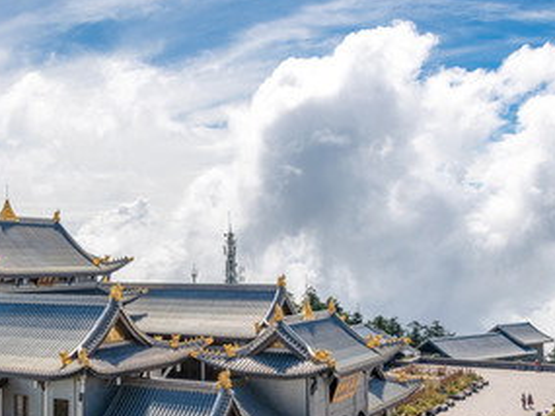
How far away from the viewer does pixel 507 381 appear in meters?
68.0

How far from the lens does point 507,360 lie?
81694 mm

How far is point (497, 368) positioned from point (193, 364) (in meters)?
49.4

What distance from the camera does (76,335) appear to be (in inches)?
1127

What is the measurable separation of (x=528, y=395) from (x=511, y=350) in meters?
29.8

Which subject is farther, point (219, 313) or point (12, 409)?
point (219, 313)

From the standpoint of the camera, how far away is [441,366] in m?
72.5

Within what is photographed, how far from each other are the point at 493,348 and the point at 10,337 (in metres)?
64.7

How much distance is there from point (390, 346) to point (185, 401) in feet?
52.2

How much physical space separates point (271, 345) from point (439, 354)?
49875mm

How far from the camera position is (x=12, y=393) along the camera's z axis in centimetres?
2743

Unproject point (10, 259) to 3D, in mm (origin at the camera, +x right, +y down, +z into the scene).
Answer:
(-15239, 2957, 40116)

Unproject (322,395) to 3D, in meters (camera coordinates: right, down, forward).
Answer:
(1.86, 8.10, 31.75)

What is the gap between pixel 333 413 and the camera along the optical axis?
32886 millimetres

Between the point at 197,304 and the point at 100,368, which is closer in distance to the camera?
the point at 100,368

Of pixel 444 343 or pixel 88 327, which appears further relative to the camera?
pixel 444 343

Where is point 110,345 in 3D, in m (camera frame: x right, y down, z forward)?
(-6.98, 5.76, 29.73)

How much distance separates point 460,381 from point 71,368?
145ft

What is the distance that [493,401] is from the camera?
5797cm

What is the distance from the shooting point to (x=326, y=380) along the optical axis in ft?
105

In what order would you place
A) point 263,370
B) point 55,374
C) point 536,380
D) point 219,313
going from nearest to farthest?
point 55,374, point 263,370, point 219,313, point 536,380

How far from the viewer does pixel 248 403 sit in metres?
29.9

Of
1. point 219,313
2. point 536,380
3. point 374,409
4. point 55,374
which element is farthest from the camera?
point 536,380
